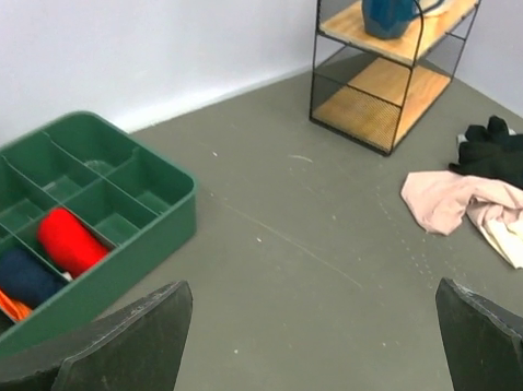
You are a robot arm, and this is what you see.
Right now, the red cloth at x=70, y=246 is 41.2 cm from the gripper tips.
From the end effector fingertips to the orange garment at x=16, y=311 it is 41.2 cm.
